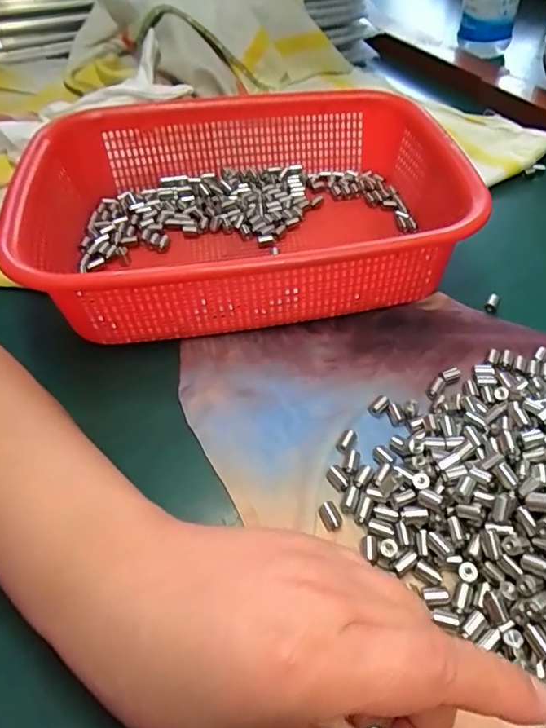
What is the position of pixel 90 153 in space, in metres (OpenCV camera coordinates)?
(-0.139, -0.162, 0.401)

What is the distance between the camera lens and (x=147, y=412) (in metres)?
0.30

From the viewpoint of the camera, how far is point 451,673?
150 mm

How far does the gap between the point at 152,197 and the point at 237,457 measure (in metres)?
0.24

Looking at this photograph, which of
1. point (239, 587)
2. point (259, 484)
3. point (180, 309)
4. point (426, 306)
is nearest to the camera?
point (239, 587)

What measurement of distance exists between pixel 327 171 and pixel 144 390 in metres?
0.26

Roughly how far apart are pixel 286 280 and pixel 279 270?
1.5 centimetres

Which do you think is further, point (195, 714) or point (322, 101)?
point (322, 101)

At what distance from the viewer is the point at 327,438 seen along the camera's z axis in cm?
28.3

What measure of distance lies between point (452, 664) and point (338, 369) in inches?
7.17

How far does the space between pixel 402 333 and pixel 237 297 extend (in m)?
0.11

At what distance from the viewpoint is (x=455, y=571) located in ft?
0.76

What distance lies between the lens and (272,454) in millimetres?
281

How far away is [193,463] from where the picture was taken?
0.28 meters

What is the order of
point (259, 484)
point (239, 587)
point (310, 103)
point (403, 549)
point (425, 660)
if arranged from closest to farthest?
point (425, 660), point (239, 587), point (403, 549), point (259, 484), point (310, 103)

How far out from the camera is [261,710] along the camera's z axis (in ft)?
0.51

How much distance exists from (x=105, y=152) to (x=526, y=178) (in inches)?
14.32

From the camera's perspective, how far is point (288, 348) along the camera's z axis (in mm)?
326

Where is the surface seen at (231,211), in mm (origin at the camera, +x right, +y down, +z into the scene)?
(-32, -118, 399)

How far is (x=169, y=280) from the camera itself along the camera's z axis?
10.68 inches

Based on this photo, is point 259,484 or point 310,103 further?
point 310,103

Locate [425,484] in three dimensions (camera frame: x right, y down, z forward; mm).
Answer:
(72, 56, 245)

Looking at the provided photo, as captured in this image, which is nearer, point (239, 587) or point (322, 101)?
point (239, 587)
